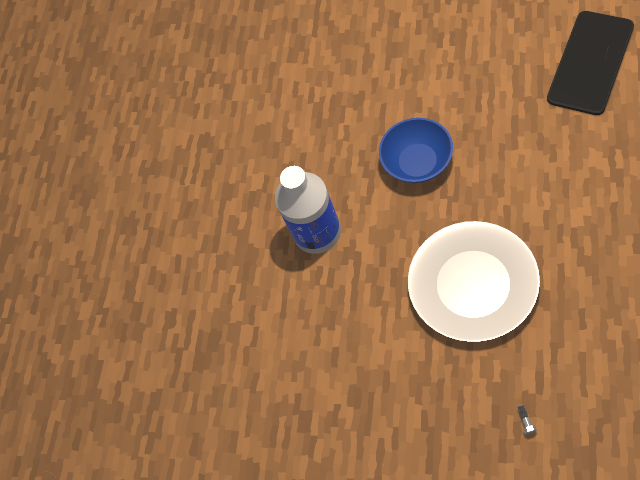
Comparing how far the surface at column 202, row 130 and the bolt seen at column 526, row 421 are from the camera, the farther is the surface at column 202, row 130.
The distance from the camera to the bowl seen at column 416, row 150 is 45.3 inches.
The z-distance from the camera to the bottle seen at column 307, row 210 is 40.3 inches.
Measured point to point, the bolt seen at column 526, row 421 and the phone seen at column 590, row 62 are 19.4 inches apart.
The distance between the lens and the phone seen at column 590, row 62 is 45.4 inches.
